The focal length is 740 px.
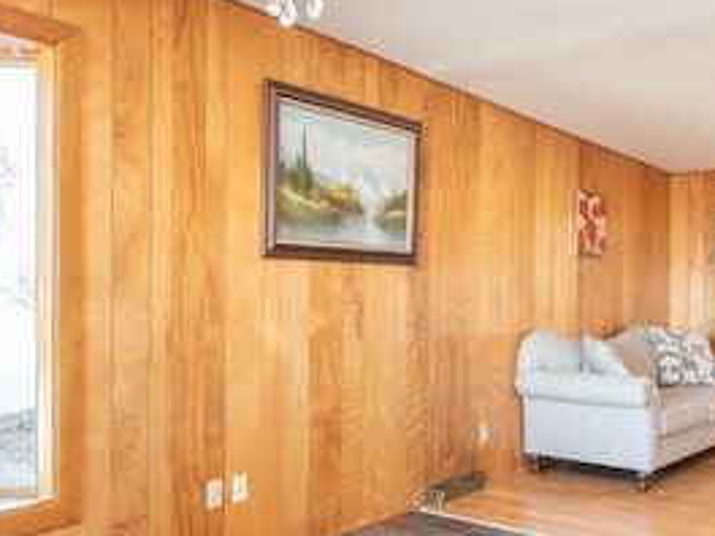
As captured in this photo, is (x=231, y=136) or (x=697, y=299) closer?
(x=231, y=136)

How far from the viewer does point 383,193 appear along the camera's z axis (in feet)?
12.3

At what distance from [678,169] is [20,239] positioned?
5.35m

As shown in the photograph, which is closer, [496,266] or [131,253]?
[131,253]

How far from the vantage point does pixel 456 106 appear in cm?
424

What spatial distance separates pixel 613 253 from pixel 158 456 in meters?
4.06

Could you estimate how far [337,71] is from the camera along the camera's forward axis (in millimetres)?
3550

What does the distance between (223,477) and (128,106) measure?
143 cm

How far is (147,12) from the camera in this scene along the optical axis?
9.34ft

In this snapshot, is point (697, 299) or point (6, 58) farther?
point (697, 299)

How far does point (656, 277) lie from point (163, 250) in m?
4.81

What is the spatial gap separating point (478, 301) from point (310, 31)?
1.81 metres

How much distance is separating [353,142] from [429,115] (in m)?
0.65

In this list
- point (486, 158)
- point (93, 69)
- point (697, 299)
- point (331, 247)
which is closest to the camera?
point (93, 69)

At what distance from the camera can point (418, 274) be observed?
13.0ft

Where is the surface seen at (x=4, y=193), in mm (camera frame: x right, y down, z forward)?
(-1190, -245, 2756)

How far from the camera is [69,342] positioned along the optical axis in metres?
2.54

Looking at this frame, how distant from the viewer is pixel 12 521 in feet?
7.90

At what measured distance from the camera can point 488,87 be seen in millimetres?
4198

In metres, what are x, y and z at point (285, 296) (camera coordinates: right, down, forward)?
(-0.29, 0.13, 3.28)

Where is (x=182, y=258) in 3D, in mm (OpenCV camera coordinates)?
(-630, -26, 2894)

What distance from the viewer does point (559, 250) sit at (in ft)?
16.5

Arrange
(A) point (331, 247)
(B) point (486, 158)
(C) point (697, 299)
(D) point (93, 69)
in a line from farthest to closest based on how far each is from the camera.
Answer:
1. (C) point (697, 299)
2. (B) point (486, 158)
3. (A) point (331, 247)
4. (D) point (93, 69)
